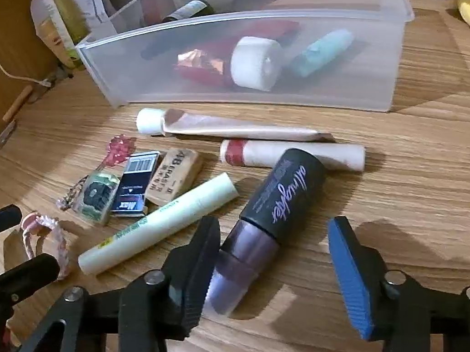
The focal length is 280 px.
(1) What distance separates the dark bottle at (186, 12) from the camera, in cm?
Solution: 26.5 cm.
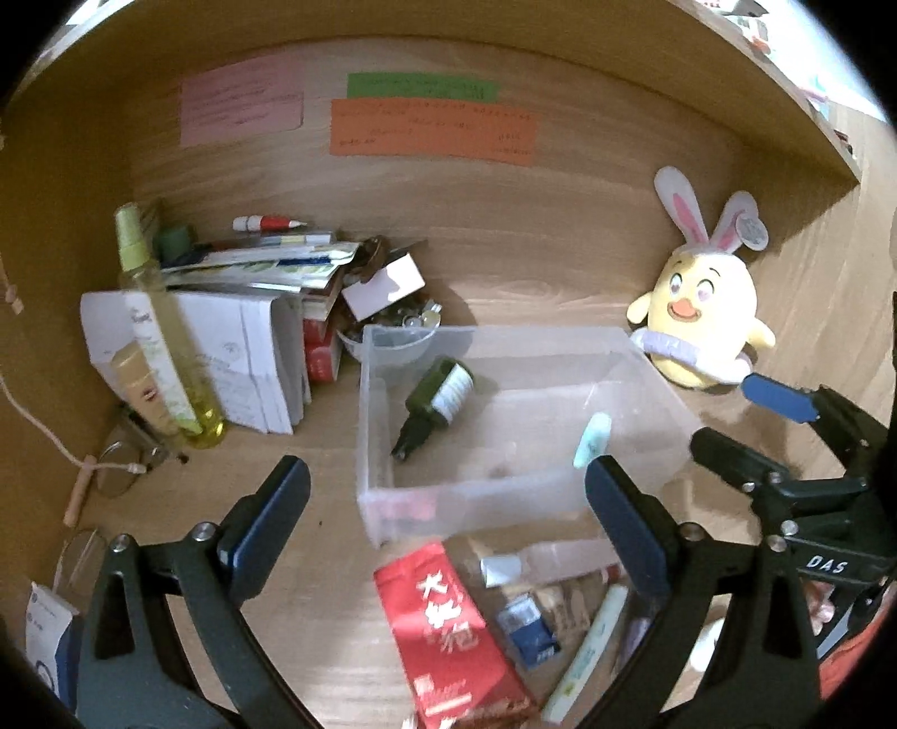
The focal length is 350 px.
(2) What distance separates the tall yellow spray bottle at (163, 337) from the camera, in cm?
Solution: 18.8 cm.
